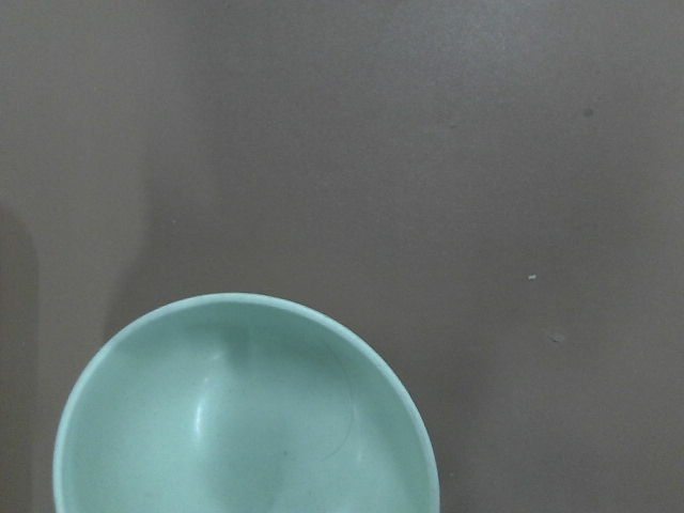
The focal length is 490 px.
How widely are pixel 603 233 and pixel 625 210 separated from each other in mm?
13

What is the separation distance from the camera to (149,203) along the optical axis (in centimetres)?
22.3

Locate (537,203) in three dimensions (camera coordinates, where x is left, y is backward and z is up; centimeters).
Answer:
(-8.0, -20.5, 2.1)

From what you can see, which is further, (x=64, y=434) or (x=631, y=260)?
(x=631, y=260)

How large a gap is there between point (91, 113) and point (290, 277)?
117 millimetres

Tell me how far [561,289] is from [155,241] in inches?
7.01

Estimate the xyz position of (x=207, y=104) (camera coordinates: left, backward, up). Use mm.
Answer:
(60, -218, 66)

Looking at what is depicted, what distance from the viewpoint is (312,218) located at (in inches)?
8.49

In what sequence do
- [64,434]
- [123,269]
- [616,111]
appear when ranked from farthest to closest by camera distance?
1. [123,269]
2. [616,111]
3. [64,434]

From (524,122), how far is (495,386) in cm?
11.1

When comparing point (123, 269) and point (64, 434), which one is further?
point (123, 269)

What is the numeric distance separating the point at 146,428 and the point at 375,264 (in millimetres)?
118

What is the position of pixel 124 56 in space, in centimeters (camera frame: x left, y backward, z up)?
(9.8, -22.1, 8.9)

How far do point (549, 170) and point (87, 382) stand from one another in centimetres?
19.3

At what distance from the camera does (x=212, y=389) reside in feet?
0.72

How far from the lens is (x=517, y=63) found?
0.665 feet

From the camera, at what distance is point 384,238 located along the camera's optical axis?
21.3cm

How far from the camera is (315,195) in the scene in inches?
8.46

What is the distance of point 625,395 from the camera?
8.07 inches

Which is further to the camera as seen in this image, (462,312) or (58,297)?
(58,297)

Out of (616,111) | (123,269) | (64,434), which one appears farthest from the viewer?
(123,269)

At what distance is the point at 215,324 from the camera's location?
0.20 metres

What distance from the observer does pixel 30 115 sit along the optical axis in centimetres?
22.7
